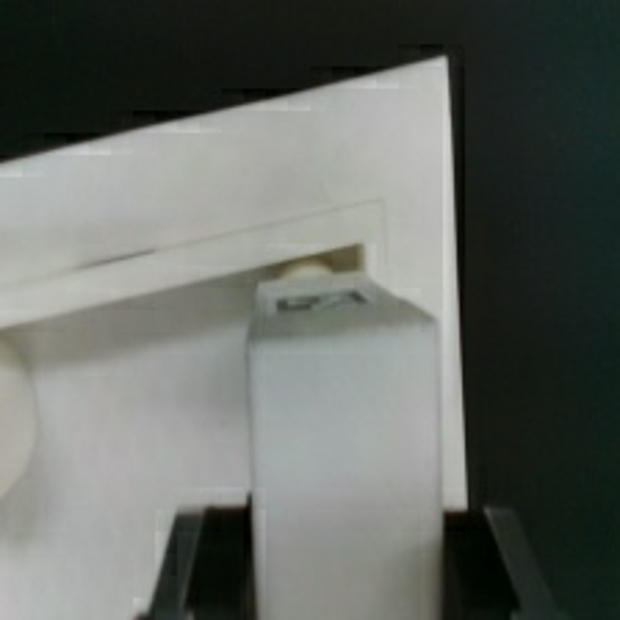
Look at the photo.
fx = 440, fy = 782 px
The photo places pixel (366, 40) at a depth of 148 mm.
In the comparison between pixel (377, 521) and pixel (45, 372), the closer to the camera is pixel (377, 521).
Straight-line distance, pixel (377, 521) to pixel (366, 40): 105 mm.
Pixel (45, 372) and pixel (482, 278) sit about 160 mm from each other.
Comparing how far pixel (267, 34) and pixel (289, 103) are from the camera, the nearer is pixel (289, 103).
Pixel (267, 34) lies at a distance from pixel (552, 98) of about 98 mm.
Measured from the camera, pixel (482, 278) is 157 mm away.
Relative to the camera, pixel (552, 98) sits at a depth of 150 mm.
